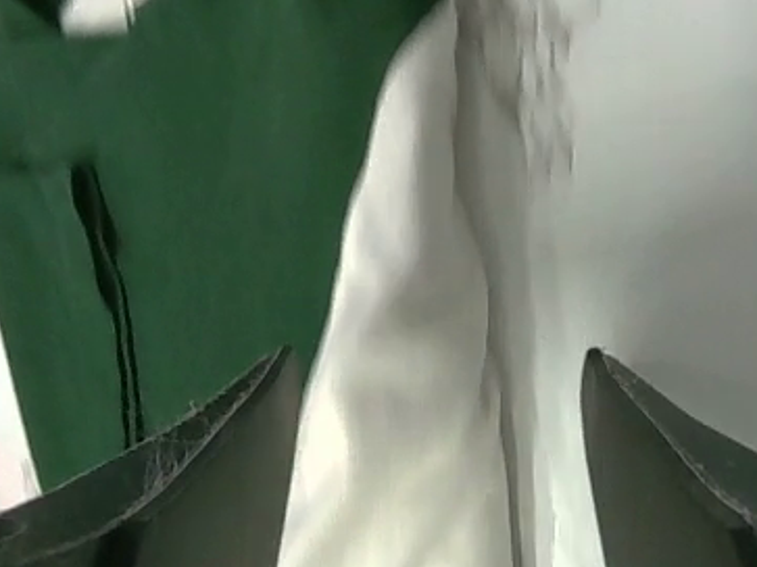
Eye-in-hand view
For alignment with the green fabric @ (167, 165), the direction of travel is left.
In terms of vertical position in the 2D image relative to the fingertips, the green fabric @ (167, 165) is further up.
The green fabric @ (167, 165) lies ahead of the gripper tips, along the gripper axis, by 10 centimeters.
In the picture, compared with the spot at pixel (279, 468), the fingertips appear higher.
